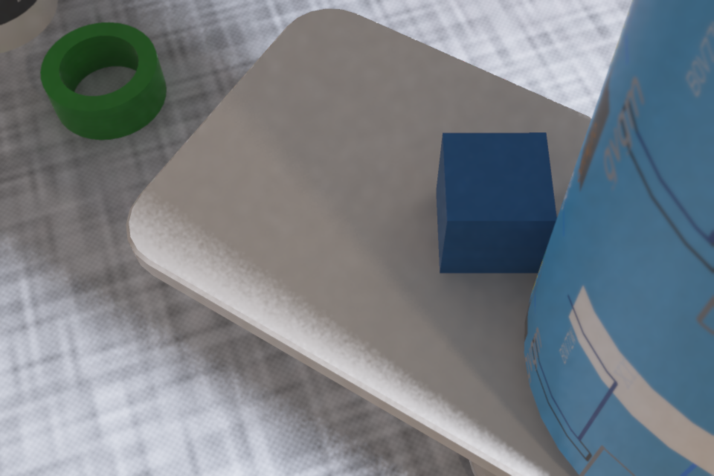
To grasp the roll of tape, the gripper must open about 1.8 in.
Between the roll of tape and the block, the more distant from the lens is the roll of tape.
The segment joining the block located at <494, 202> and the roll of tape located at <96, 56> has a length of 9.2 in.
